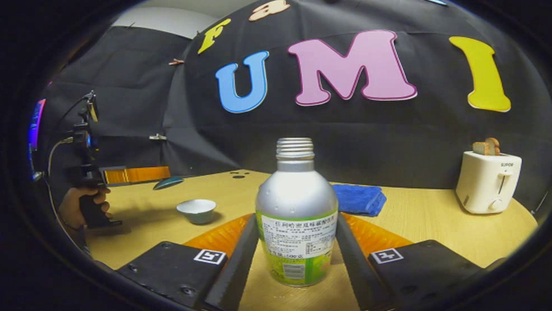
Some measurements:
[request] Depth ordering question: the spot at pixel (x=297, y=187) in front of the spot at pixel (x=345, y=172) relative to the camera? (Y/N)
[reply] Y
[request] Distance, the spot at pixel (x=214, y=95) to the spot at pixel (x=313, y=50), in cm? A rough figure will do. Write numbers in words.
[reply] fifty-two centimetres
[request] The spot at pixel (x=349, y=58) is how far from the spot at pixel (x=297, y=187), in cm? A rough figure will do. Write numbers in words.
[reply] forty-seven centimetres
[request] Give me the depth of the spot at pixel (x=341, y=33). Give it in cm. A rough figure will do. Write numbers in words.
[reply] thirty-nine centimetres
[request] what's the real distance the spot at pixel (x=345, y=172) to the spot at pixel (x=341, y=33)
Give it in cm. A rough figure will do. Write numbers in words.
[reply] forty-eight centimetres
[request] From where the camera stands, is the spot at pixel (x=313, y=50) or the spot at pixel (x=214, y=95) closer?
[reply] the spot at pixel (x=313, y=50)
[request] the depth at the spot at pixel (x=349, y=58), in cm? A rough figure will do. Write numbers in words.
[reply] forty centimetres
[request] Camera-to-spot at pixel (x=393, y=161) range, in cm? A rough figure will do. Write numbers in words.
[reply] forty centimetres
